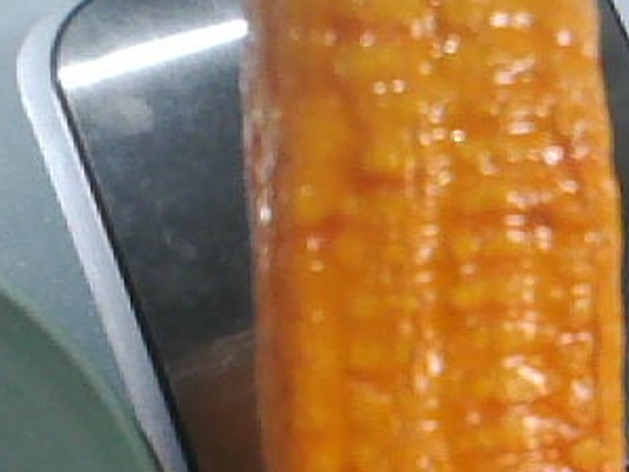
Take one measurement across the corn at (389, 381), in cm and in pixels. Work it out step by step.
Real size ≈ 3.2 cm
Edge pixels: (259, 388), (618, 370)
Apparent size = √((618 − 259)² + (388 − 370)²) = 359 px
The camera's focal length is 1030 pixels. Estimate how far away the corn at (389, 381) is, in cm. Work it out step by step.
Depth = focal length × real size ÷ apparent size = 1030 × 3.2 ÷ 359 = 9.2 cm
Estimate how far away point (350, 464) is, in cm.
8.7
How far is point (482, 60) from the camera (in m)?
0.09
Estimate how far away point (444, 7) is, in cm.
9.0
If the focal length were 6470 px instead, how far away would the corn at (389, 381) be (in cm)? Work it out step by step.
Depth = focal length × real size ÷ apparent size = 6470 × 3.2 ÷ 359 = 57.7 cm
